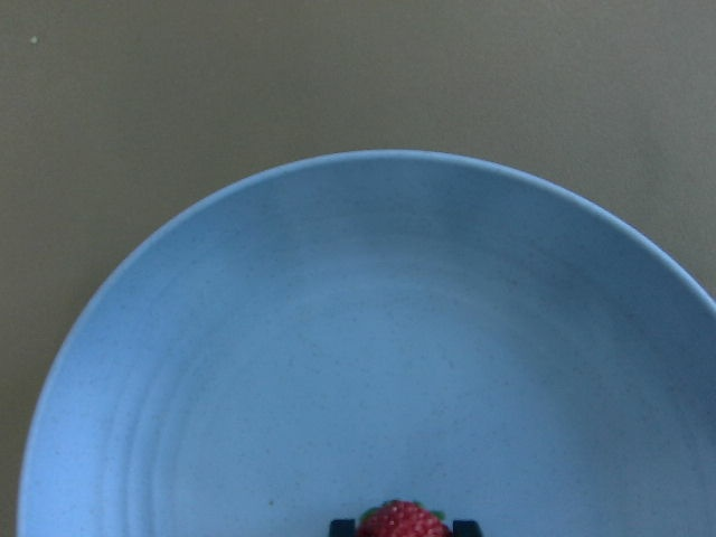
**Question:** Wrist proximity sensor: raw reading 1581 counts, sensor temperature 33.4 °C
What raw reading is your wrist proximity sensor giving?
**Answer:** My wrist proximity sensor is reading 1581 counts.

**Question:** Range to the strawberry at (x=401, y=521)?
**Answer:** I'd estimate 0.142 m.

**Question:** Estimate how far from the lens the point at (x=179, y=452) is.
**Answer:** Roughly 0.177 m from the viewpoint.

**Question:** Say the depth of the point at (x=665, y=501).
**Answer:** I'd say 0.150 m.

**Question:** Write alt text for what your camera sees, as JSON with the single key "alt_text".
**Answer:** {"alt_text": "A red strawberry with green leaves between two dark gripper tips, above a light blue plate on a plain brownish surface"}

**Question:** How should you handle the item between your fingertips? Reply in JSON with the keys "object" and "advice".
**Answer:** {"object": "strawberry", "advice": "Grip it lightly so it isn't squashed, and lower it gently before letting go."}

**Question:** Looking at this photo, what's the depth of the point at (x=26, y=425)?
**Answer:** Roughly 0.195 m from the viewpoint.

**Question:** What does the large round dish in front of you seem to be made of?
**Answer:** Plastic or glazed ceramic

